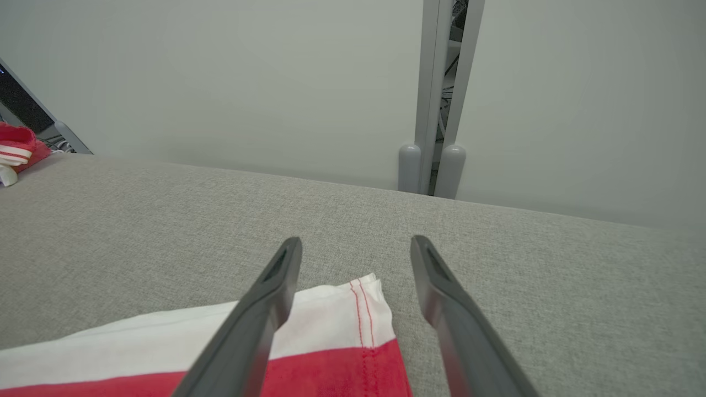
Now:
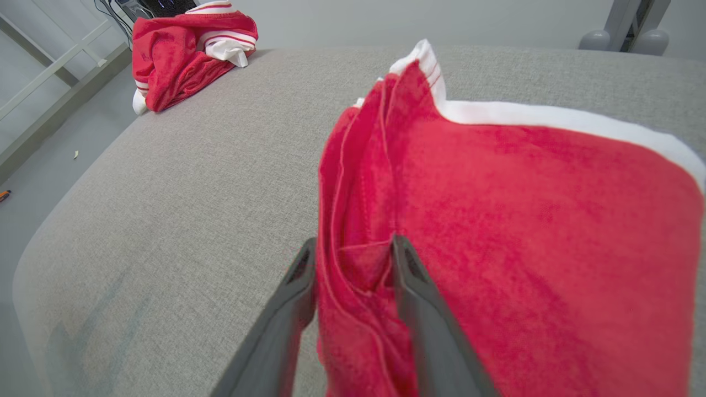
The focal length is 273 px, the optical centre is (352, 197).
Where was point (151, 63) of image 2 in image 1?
out of view
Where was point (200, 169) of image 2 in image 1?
out of view
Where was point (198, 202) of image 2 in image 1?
out of view
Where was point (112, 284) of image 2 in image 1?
out of view
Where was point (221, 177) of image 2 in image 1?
out of view
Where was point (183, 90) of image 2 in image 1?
out of view
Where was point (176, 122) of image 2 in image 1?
out of view
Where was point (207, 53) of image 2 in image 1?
out of view
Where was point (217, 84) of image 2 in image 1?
out of view
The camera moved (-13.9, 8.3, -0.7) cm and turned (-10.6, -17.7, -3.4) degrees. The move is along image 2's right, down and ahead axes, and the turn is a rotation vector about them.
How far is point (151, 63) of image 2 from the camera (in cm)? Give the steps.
In image 1: out of view, so can't triangulate
Estimated depth ≈ 35.7 cm
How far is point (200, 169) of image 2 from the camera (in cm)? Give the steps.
In image 1: out of view, so can't triangulate
Estimated depth ≈ 25.3 cm
